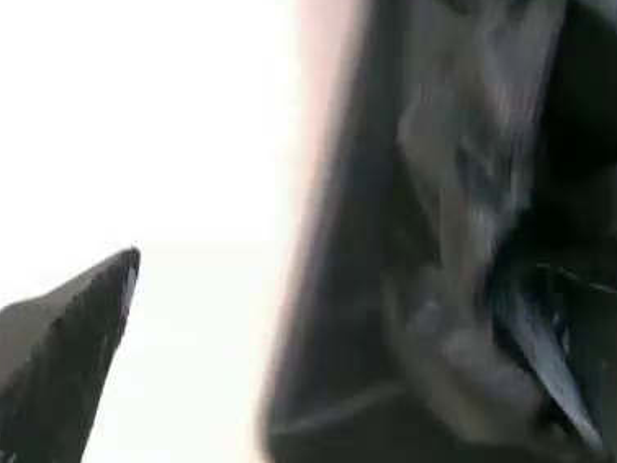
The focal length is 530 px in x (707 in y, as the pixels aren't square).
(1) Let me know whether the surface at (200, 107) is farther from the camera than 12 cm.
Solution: yes
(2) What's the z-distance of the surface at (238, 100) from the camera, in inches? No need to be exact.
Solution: around 9 in
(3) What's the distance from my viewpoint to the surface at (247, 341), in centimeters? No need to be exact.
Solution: around 24 cm
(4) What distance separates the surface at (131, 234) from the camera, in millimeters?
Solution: around 223 mm
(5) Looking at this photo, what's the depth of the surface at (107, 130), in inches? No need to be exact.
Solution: around 8 in
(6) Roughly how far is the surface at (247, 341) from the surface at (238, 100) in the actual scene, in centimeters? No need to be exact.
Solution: around 8 cm
